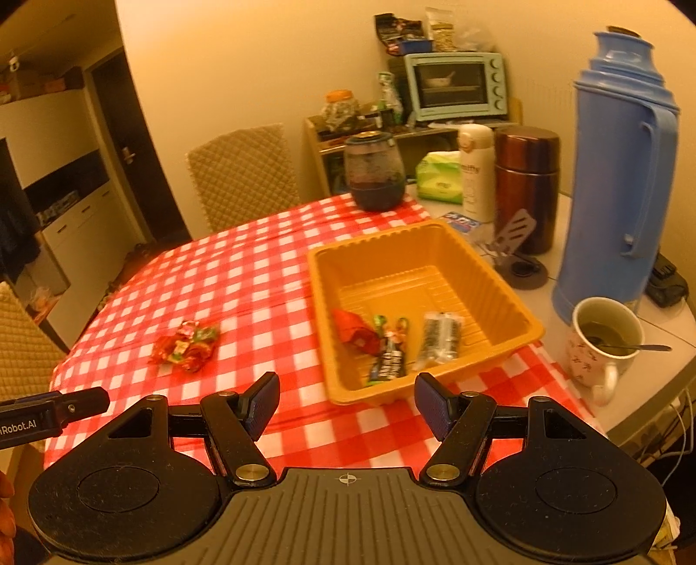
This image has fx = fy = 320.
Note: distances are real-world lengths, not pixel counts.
Please compute the straight-line distance between pixel <526, 377> and pixel <443, 105>. Roughly is fine.
Answer:
1229 millimetres
Estimate the distance that separates pixel <557, 91> and pixel <281, 464>. Roughly is fine.
Answer:
1348 millimetres
For my depth test, please say which of pixel <281, 464> and pixel <211, 83> is the farther object.
Answer:
pixel <211, 83>
